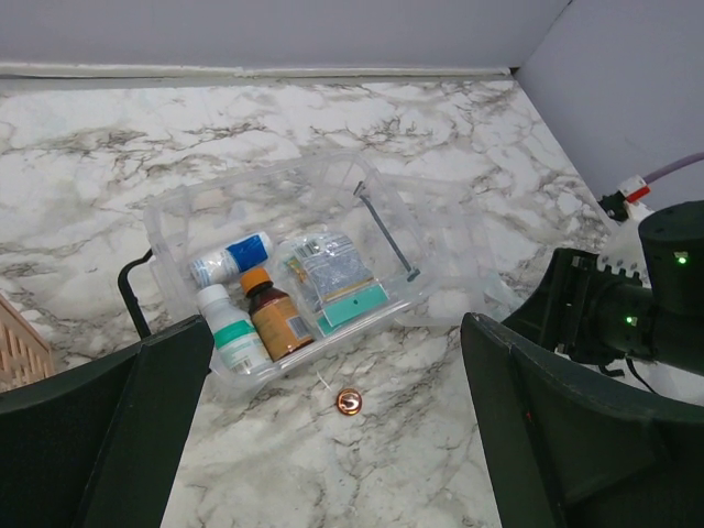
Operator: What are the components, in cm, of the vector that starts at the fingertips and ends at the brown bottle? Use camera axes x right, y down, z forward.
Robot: (-6.1, 3.6, 24.7)
